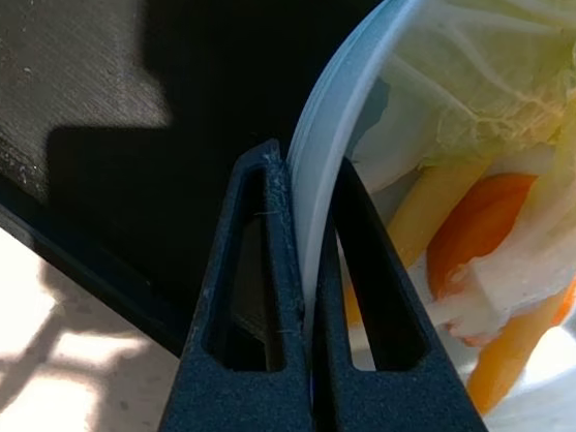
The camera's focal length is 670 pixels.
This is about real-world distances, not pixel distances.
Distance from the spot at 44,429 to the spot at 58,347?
About 26 millimetres
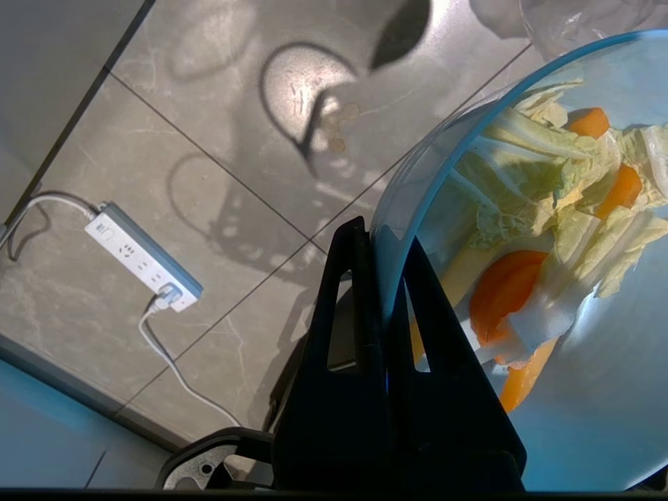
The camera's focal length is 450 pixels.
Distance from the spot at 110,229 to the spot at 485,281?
About 717 millimetres
